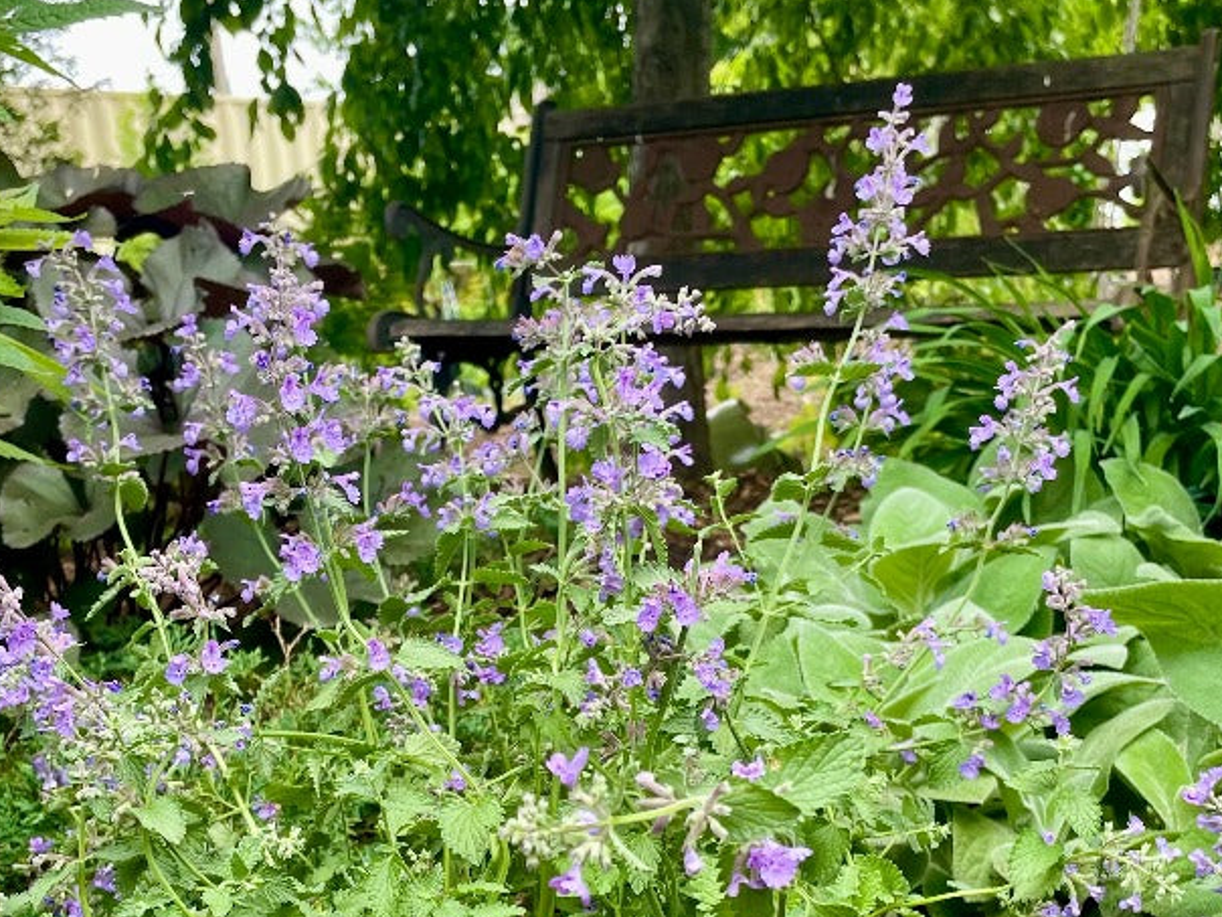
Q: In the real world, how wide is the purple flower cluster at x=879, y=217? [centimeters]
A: roughly 4.9 cm
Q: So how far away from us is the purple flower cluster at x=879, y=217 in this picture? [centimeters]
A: Somewhere near 131.2 cm.
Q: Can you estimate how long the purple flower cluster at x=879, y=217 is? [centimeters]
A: Maybe 12.4 cm.
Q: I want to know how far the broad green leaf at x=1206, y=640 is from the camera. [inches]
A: Estimated at 69.0 in.
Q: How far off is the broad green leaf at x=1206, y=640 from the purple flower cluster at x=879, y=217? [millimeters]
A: About 571 mm apart.
